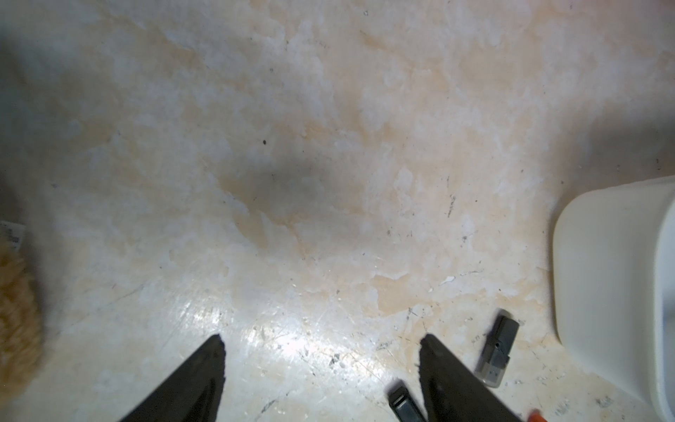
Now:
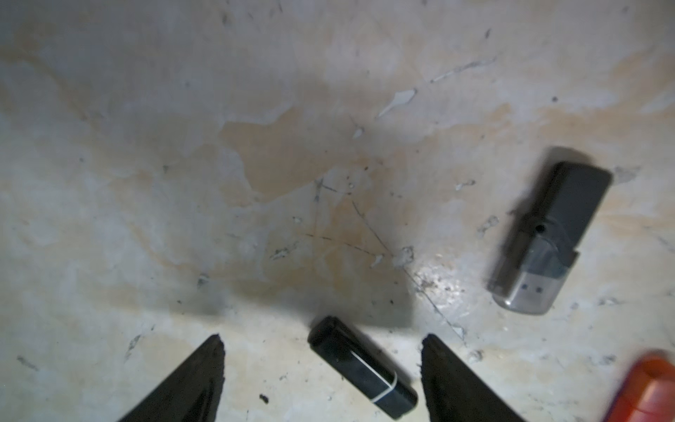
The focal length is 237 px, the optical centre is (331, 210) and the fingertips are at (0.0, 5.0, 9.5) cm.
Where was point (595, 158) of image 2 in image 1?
[512, 315]
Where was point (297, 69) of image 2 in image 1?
[412, 259]
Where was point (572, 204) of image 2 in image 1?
[507, 335]
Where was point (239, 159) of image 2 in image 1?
[377, 293]
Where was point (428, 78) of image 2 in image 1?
[459, 273]
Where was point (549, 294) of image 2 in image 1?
[499, 377]
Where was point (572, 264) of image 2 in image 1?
[507, 362]
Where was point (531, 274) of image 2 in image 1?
[493, 366]
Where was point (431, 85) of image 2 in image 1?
[460, 276]
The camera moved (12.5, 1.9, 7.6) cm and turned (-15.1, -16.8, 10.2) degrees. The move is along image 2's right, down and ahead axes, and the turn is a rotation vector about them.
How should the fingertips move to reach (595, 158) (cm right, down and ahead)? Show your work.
In image 1: (512, 315)
Lens distortion: small, but non-square pixels can throw off triangulation
Estimated depth ~ 8.3 cm
Right of the camera = (x - centre x) * depth / focal length = (595 - 331) * 8.3 / 237 = 9.2 cm
Down from the camera = (y - centre y) * depth / focal length = (158 - 210) * 8.3 / 237 = -1.8 cm
Offset = (right, down, depth) - fingertips = (9.2, -1.8, 8.3) - (0.0, 5.0, 9.5) = (9.2, -6.8, -1.2) cm
Between the fingers? no
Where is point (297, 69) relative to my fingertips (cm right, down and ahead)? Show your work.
In image 1: (412, 259)
Lens distortion: small
Without the rotation = (412, 259) rotated by (15.1, 16.8, -10.2) degrees = (502, 174)
Parallax in x = 502 - 297 = 205 px
Pixels from centre = 502 - 331 = 171 px
Depth = (focal length * move right - pixels from centre * move ahead) / parallax = (237 * 12.5 - 171 * 7.6) / 205 = (2962.5 - 1299.6) / 205 = 1662.9 / 205 = 8.1 cm
Right of the camera ~ -1.2 cm
Down from the camera ~ -4.6 cm
Offset = (right, down, depth) - fingertips = (-1.2, -4.6, 8.1) - (0.0, 5.0, 9.5) = (-1.2, -9.6, -1.4) cm
Between the fingers? no
